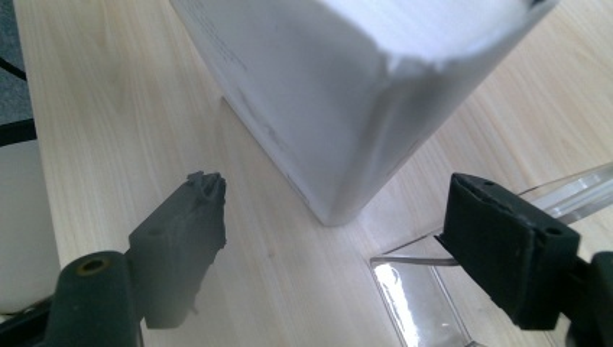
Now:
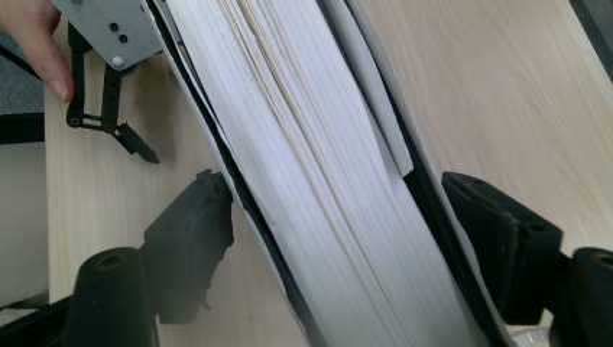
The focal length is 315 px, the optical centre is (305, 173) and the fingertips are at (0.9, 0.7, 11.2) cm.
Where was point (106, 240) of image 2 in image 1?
[114, 224]
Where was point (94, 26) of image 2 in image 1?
out of view
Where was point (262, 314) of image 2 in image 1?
[282, 249]
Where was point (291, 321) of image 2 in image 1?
[316, 248]
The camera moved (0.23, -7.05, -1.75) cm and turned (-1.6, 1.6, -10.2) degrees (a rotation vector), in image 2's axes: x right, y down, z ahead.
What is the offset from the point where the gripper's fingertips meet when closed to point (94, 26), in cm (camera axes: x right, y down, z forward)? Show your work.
Match in image 1: out of view, so can't triangulate
Estimated depth ~ 18.9 cm
Right of the camera ~ -12.8 cm
Down from the camera ~ -8.9 cm
Offset = (right, down, depth) - fingertips = (-12.8, -8.9, 18.9) - (0.9, 0.7, 11.2) = (-13.7, -9.6, 7.7) cm
Between the fingers? no
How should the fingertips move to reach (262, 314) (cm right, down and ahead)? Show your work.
Match in image 1: (282, 249)
Lens distortion: small
Corrected for the turn = (282, 249) rotated by (1.6, -1.6, 10.2) degrees = (261, 234)
Parallax in y = 234 - 314 = -80 px
Pixels from centre = 234 - 173 = 61 px
Depth = (focal length * move down - pixels from centre * move ahead) / parallax = (315 * (-7.05) - 61 * (-1.75)) / (-80) = (-2220.75 - (-106.75)) / (-80) = -2114 / (-80) = 26.4 cm
Right of the camera = (x - centre x) * depth / focal length = (262 - 305) * 26.4 / 315 = -3.6 cm
Down from the camera = (y - centre y) * depth / focal length = (314 - 173) * 26.4 / 315 = 11.8 cm
Offset = (right, down, depth) - fingertips = (-3.6, 11.8, 26.4) - (0.9, 0.7, 11.2) = (-4.5, 11.1, 15.2) cm
Between the fingers? no
